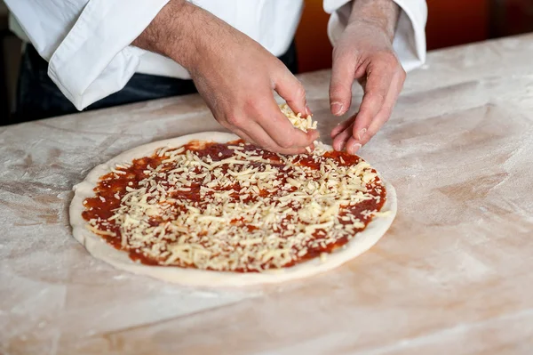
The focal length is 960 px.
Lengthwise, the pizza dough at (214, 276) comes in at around 12 inches.
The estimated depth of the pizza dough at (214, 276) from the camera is 36 inches.
